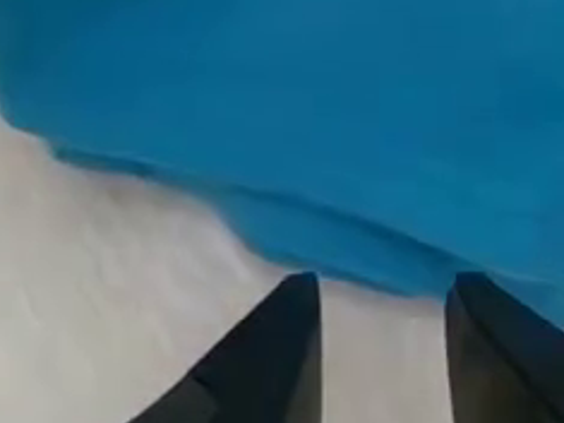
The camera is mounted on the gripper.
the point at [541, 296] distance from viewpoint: 18.6 cm
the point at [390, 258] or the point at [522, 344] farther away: The point at [390, 258]
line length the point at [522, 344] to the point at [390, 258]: 11.0 cm
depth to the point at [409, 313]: 21.2 cm
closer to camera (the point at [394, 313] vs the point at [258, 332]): The point at [258, 332]
